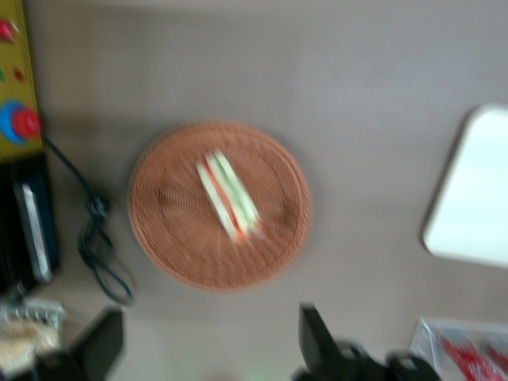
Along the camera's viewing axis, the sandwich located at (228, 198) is 45.3 centimetres out.
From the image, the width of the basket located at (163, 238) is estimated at 29.5 centimetres.
